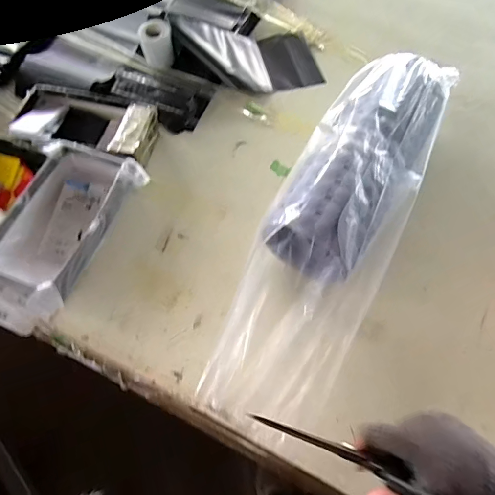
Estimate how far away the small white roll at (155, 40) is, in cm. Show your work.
Edges: (153, 18), (159, 69)
Real span ≈ 9.2 cm
Span in pixels = sqrt((159 - 153)^2 + (69 - 18)^2) = 51 px
Focal length ≈ 380 px
Distance = focal length * real span / span in pixels = 380 * 9.2 / 51 = 68.5 cm
